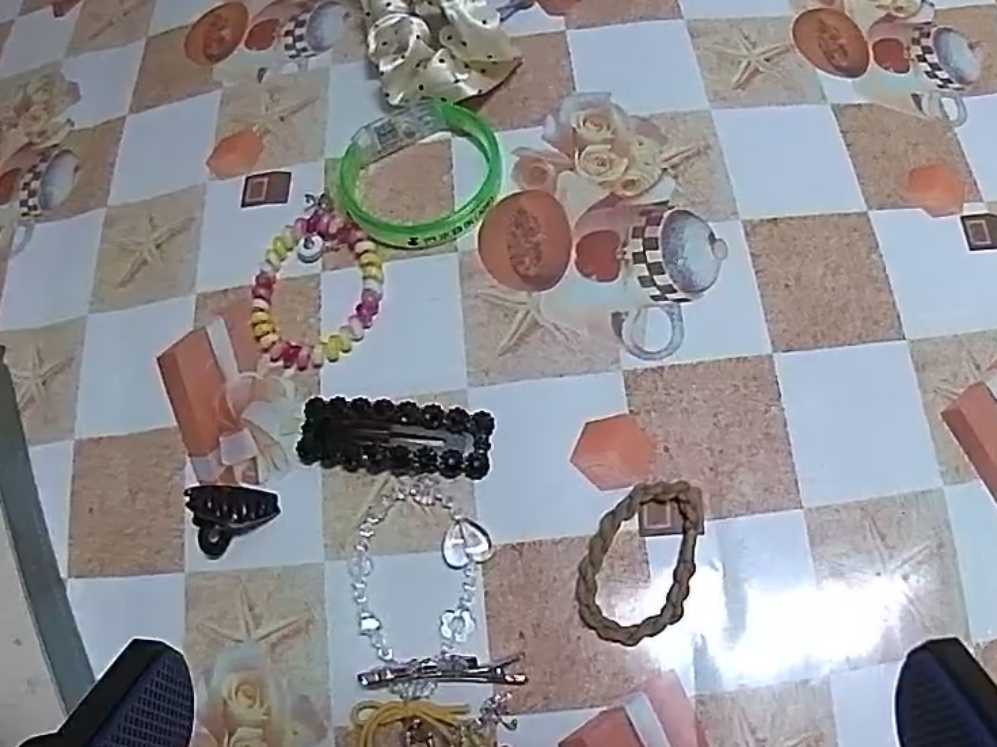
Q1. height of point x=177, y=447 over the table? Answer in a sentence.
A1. Point x=177, y=447 is 0.0 centimetres above the table.

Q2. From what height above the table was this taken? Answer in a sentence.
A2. The camera is 32.0 centimetres above the table.

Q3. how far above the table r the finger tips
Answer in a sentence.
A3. To bring its tips level with the table, the hand must descend 18.6 centimetres.

